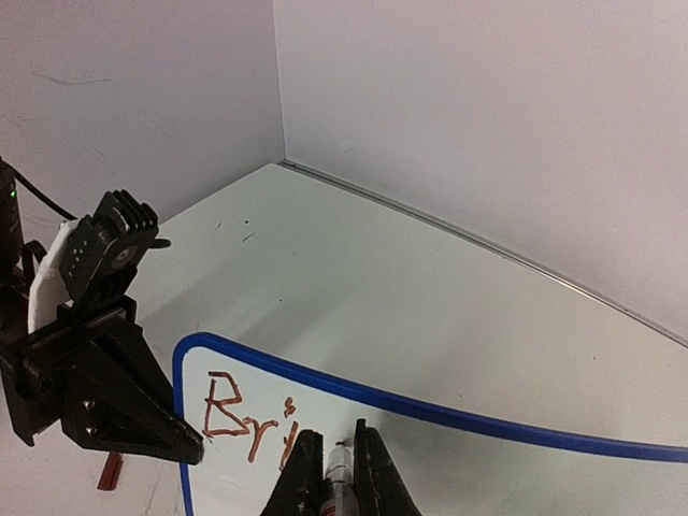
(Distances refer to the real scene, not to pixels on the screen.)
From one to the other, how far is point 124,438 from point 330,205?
0.476 metres

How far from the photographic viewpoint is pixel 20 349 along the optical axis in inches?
5.10

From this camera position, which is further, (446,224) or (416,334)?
(446,224)

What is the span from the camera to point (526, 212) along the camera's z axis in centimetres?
46.6

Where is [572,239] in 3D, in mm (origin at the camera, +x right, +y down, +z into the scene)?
(323, -28, 436)

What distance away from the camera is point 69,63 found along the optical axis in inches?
13.91

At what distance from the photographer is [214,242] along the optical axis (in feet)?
1.729

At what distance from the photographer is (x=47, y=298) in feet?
0.481

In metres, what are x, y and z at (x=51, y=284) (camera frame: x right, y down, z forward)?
(-0.139, 0.012, 0.144)

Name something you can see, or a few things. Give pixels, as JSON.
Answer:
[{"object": "marker", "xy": [339, 475]}]

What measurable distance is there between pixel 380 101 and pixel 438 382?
1.346ft

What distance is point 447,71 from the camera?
1.424 ft

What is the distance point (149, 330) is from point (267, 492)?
1.031 ft

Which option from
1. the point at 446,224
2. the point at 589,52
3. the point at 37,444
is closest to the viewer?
the point at 37,444

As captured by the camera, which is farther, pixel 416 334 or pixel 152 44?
pixel 152 44

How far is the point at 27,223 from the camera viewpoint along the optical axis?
15.47 inches

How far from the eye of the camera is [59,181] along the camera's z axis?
41.4cm

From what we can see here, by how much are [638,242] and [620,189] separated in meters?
0.075
